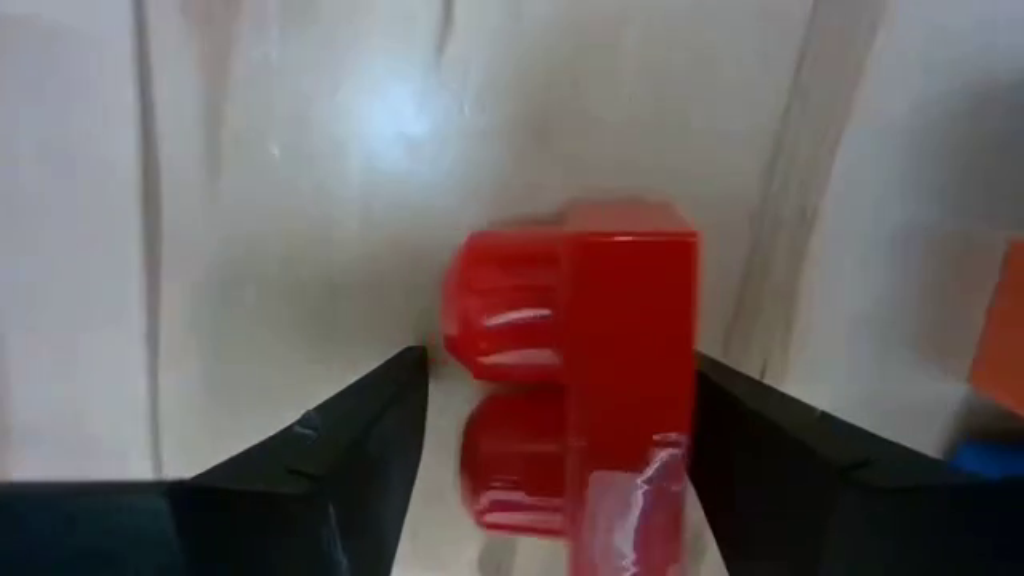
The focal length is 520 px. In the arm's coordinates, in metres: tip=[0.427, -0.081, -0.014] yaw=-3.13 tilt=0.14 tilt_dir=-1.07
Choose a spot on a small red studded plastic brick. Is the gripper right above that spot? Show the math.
Small red studded plastic brick: at (584, 360)
Going straight down, the gripper lands at: (560, 372)
Gap right in the image ≈ 0.002 m
Gap up in the image ≈ 0.014 m
Image right, in the arm's axes = (cos(yaw), sin(yaw)) = (cos(-3.13), sin(-3.13)) = (-1.000, -0.012)
Image up, in the arm's axes = (-sin(yaw), cos(yaw)) = (0.012, -1.000)
Move = gap right * image right + gap up * image up = 0.002 * (-1.000, -0.012) + 0.014 * (0.012, -1.000) = (-0.002, -0.014) m
Target = tip + move = (0.427, -0.081) + (-0.002, -0.014) = (0.425, -0.095) m
Length of the move = sqrt((-0.002)^2 + (-0.014)^2) = 0.014 m
Lined up (within 0.02 m)? 0.014 < 0.02, so yes
